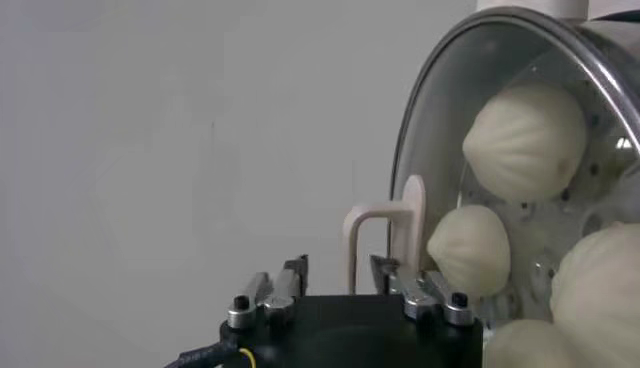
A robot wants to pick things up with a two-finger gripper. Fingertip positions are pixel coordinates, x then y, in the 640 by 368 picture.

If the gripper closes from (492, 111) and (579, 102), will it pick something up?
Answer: Yes

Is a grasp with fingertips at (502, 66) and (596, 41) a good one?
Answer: No

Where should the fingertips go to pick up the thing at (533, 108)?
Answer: [[524, 76], [532, 210]]

